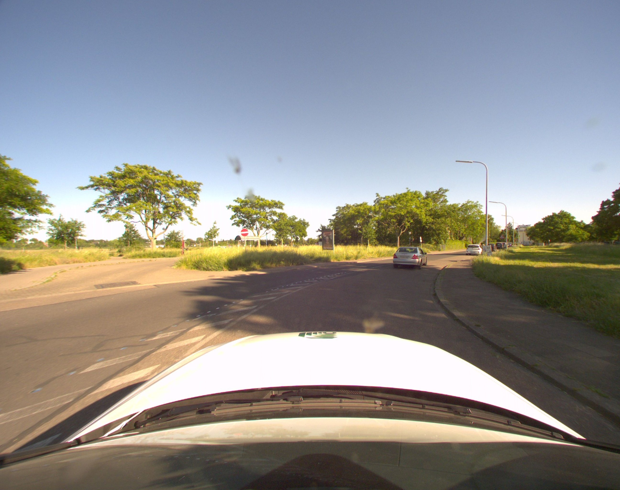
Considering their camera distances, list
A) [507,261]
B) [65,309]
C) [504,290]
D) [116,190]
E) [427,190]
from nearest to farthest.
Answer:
[65,309] → [504,290] → [507,261] → [116,190] → [427,190]

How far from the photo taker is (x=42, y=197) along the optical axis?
1127 cm

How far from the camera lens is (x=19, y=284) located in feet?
30.4

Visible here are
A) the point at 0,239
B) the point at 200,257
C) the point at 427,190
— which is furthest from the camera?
the point at 427,190

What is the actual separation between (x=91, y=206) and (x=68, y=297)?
2695cm

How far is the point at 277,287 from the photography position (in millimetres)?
8414

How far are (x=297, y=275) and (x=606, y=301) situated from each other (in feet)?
31.5

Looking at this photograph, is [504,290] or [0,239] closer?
[504,290]

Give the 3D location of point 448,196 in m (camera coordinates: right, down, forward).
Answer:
(28.66, -9.94, 49.69)

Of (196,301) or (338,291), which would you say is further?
(338,291)

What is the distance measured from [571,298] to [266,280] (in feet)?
30.1

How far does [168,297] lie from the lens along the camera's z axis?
6827mm

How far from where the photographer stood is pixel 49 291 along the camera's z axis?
800 cm

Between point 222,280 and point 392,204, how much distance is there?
135 feet

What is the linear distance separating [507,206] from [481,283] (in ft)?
136

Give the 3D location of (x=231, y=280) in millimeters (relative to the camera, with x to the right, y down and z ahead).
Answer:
(-3746, 1638, 10531)

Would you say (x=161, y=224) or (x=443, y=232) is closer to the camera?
(x=161, y=224)

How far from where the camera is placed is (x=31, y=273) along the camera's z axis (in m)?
12.9

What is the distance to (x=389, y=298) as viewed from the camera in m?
6.69

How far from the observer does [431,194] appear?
47.2 meters

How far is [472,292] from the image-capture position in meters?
7.16

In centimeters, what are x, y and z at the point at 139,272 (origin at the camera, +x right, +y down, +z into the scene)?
(-1103, 180, 1465)

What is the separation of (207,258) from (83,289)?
8048 millimetres
